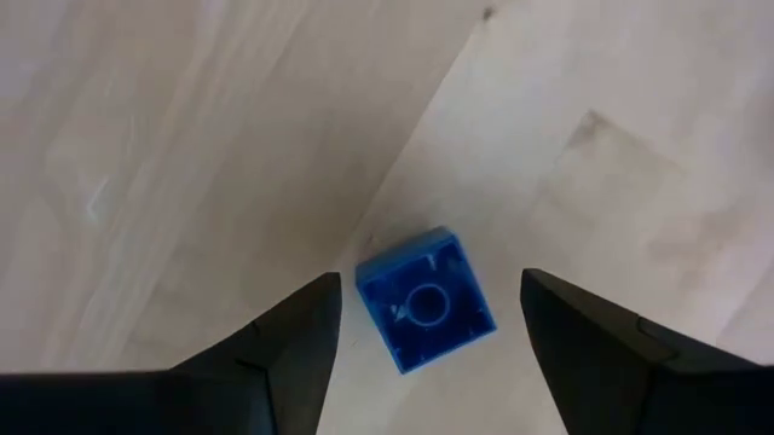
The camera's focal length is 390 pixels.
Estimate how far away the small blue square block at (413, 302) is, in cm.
11.3
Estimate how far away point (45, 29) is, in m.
0.113
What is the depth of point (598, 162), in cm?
13.3
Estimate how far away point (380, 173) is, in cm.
12.7
